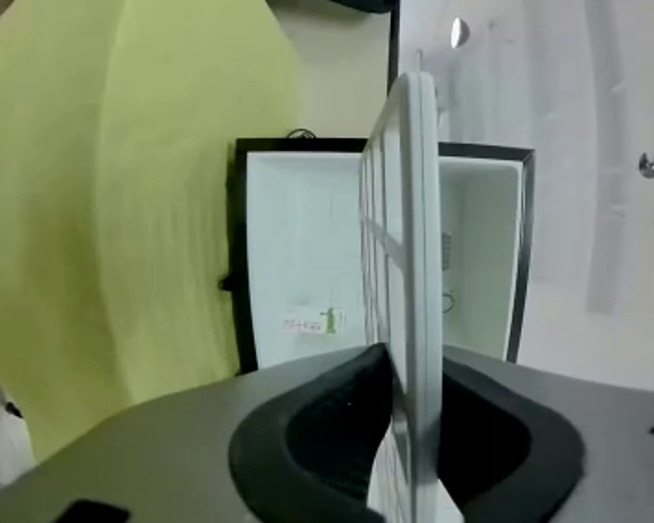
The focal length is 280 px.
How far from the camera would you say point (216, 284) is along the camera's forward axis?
431mm

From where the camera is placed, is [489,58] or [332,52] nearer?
[332,52]

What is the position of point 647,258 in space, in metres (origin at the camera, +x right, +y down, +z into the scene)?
(2.827, 0.140, 1.487)

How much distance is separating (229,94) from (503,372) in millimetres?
481

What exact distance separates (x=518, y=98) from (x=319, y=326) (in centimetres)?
395.2

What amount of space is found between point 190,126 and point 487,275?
1.738 feet

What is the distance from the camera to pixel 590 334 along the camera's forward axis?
2.106 m

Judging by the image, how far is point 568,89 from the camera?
6.466 ft

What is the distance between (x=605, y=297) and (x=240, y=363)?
3.427 meters

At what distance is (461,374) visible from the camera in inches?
3.13

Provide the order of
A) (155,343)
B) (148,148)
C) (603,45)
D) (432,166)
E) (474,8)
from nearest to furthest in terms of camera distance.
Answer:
(432,166)
(148,148)
(155,343)
(603,45)
(474,8)

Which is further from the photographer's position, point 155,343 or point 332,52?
point 332,52

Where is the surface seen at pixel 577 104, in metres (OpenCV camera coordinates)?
(2.731, -1.697, 1.934)

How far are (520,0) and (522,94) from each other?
1377 mm

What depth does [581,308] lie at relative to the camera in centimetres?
240.5

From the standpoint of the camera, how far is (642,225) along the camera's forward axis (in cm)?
150.3

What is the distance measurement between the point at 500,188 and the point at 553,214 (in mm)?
3383

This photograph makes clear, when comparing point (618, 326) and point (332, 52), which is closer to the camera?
point (332, 52)

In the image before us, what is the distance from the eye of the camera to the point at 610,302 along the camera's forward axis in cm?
197.8

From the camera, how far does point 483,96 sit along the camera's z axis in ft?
9.463

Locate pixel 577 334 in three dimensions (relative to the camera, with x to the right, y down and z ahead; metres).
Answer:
(2.594, 0.933, 2.236)

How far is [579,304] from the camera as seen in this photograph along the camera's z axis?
2.432 meters

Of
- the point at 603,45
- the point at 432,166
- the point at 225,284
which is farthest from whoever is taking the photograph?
the point at 603,45
